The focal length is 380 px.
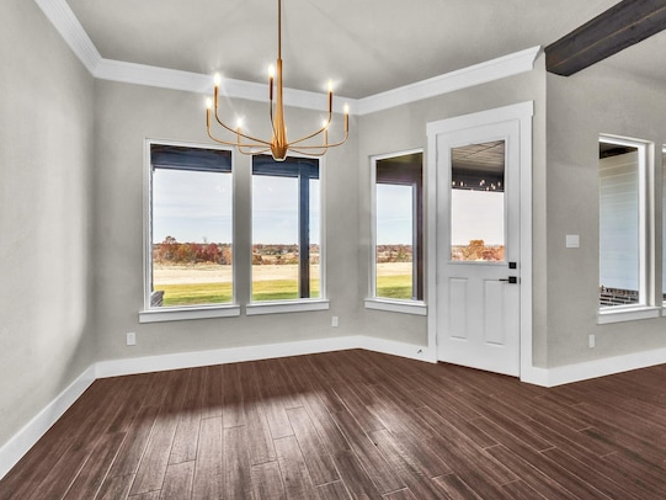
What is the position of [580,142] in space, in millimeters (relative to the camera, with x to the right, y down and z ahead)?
(2259, -981, 3384)

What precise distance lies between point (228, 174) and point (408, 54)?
7.05 feet

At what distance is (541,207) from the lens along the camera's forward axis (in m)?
3.29

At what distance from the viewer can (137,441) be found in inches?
97.1

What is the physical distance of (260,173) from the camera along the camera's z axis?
425 centimetres

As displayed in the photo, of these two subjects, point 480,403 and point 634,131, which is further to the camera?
point 634,131

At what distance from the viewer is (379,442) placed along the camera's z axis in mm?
2366

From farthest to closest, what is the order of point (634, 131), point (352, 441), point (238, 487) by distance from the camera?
point (634, 131), point (352, 441), point (238, 487)

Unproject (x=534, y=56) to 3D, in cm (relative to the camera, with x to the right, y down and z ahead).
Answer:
(175, -168, 322)

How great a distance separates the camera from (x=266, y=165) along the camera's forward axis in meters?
4.27

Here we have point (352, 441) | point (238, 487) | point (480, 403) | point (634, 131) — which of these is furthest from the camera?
point (634, 131)

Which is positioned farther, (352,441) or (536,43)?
(536,43)

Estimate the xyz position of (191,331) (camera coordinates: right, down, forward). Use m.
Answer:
(-1.41, 0.82, 3.92)

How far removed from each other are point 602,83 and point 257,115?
3401mm

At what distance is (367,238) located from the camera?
449 cm

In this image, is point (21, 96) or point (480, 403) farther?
point (480, 403)

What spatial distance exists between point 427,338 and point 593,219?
6.38 feet

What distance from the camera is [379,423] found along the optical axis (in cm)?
263

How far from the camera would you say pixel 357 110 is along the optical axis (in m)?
4.48

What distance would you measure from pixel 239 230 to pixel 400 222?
1.79 metres

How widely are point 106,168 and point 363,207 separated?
262 cm

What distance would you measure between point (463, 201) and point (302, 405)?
2441mm

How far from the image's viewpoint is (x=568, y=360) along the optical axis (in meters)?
3.35
